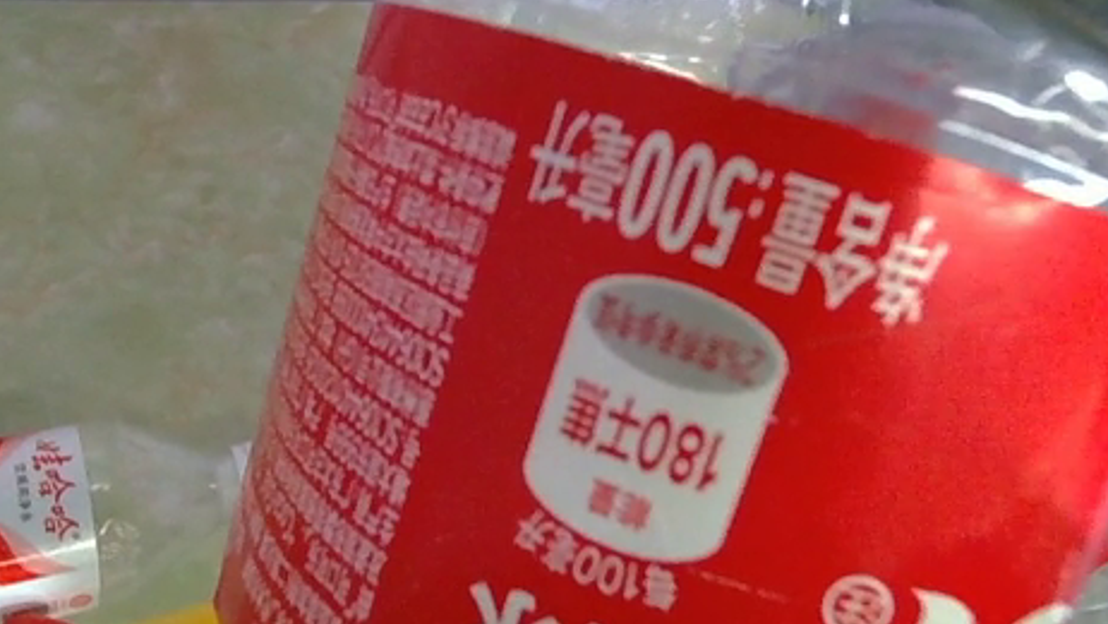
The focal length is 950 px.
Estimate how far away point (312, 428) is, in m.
0.064
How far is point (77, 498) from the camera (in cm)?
31.5
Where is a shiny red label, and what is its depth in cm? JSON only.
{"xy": [703, 433], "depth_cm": 5.2}
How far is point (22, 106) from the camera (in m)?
0.469
